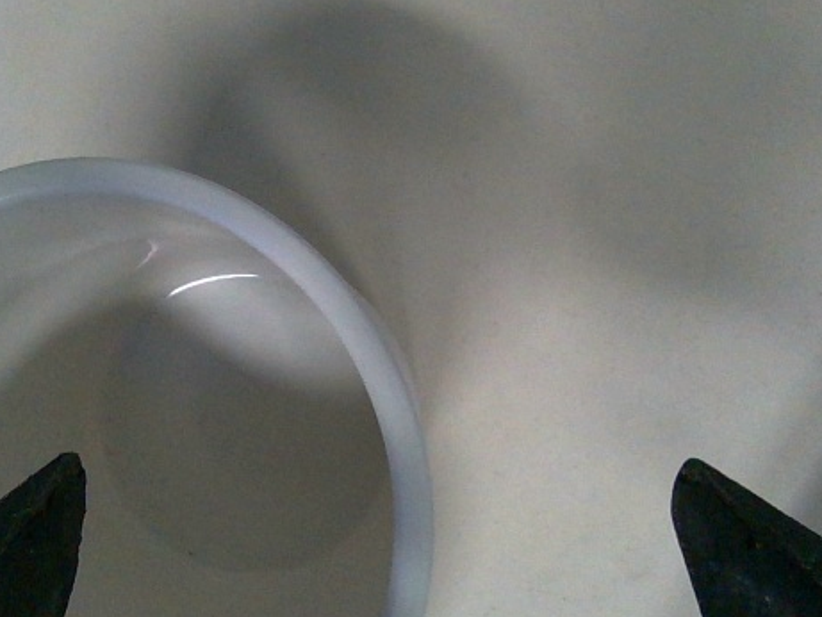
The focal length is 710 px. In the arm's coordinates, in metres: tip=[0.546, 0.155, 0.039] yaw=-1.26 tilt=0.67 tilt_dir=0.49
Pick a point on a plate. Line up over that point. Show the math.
Plate: at (607, 241)
Where the gripper would land: (377, 478)
Gap right in the picture ≈ 0.050 m
Gap up in the picture ≈ 0.050 m
Picture right, in the arm's axes = (cos(yaw), sin(yaw)) = (cos(-1.26), sin(-1.26)) = (0.306, -0.952)
Picture up, in the arm's axes = (-sin(yaw), cos(yaw)) = (0.952, 0.306)
Move = gap right × picture right + gap up × picture up = 0.050 × (0.306, -0.952) + 0.050 × (0.952, 0.306) = (0.063, -0.032) m
Target = tip + move = (0.546, 0.155) + (0.063, -0.032) = (0.609, 0.123) m
Distance to move = √(0.063² + (-0.032)²) = 0.071 m
Lined up before moving (within 0.02 m)? 0.071 ≥ 0.02, so no
